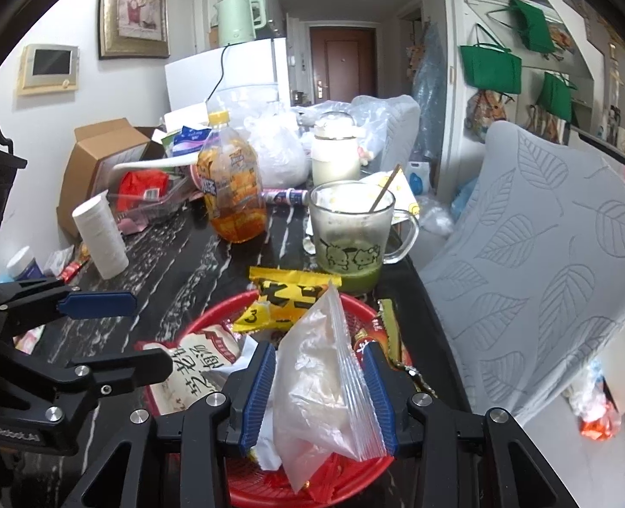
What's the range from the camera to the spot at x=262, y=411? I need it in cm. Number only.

8.1

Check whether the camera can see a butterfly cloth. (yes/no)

No

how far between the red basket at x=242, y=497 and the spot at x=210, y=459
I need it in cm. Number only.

9.1

